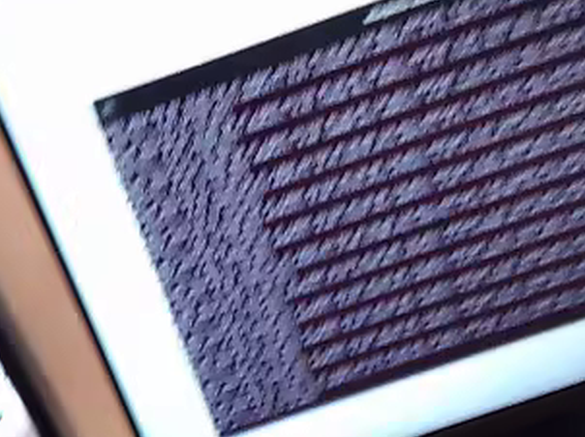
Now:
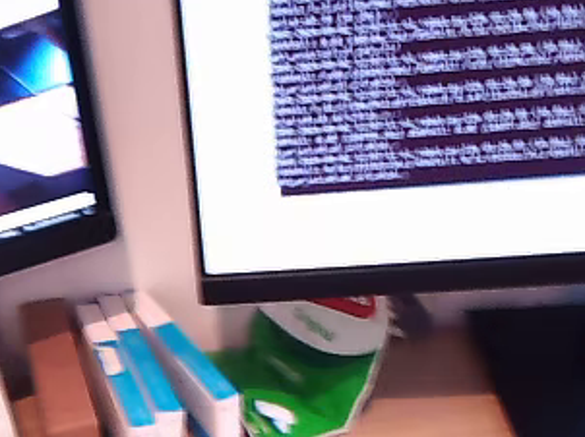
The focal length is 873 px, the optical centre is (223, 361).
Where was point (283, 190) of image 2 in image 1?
[221, 435]
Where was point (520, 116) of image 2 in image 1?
[408, 326]
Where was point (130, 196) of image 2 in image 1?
[86, 430]
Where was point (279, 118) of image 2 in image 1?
[200, 384]
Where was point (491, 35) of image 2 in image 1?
[362, 274]
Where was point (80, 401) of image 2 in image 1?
out of view
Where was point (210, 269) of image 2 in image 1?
out of view
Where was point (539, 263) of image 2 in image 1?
[463, 428]
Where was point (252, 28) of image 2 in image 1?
[155, 325]
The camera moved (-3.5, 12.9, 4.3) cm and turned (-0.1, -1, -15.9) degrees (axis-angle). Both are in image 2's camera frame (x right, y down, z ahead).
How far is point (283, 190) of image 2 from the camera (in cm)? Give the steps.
Match in image 1: (221, 435)
Lens distortion: small
With the camera's turn undone = (221, 435) rotated by (0.1, 1, 15.9) degrees = (216, 432)
Parallax in y = 432 − 190 = 242 px
Pixels from centre = 432 − 361 = 71 px
Depth = (focal length × move down − pixels from centre × move ahead) / parallax = (873 × 12.9 − 71 × 4.3) / 242 = (11261.7 − 305.3) / 242 = 10956.4 / 242 = 45.3 cm
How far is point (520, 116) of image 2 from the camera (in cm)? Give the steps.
Match in image 1: (408, 326)
Lens distortion: small
With the camera's turn undone = (408, 326) rotated by (0.1, 1, 15.9) degrees = (427, 379)
Parallax in y = 379 − 116 = 263 px
Pixels from centre = 379 − 361 = 18 px
Depth = (focal length × move down − pixels from centre × move ahead) / parallax = (873 × 12.9 − 18 × 4.3) / 263 = (11261.7 − 77.4) / 263 = 11184.3 / 263 = 42.5 cm
